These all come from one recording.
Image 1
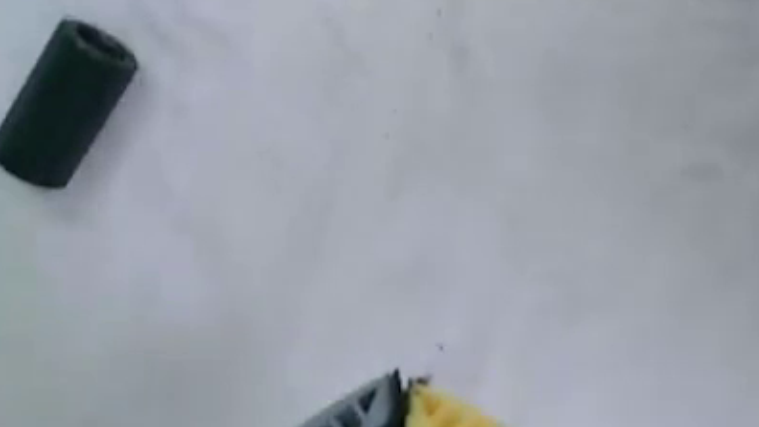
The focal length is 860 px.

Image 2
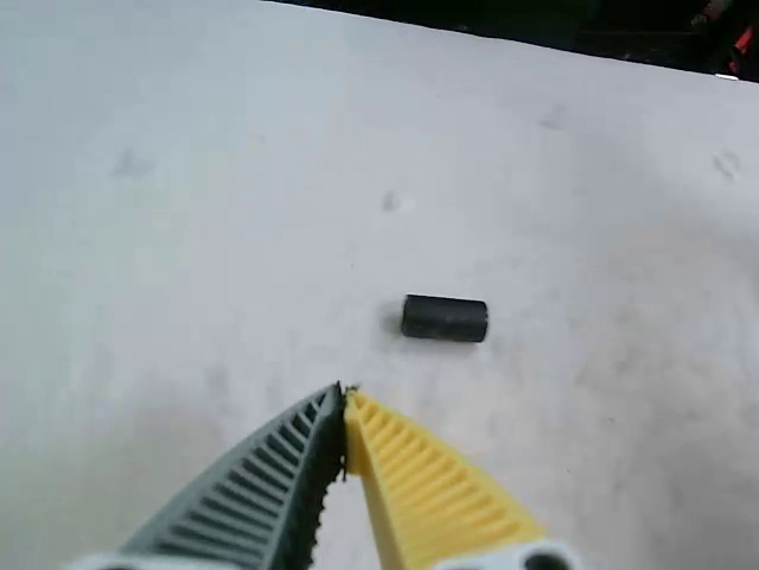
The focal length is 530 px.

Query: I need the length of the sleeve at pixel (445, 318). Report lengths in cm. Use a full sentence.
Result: Based on the photo, the length of the sleeve at pixel (445, 318) is estimated at 3.7 cm.
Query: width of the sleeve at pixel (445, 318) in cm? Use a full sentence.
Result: The width of the sleeve at pixel (445, 318) is 1.9 cm.
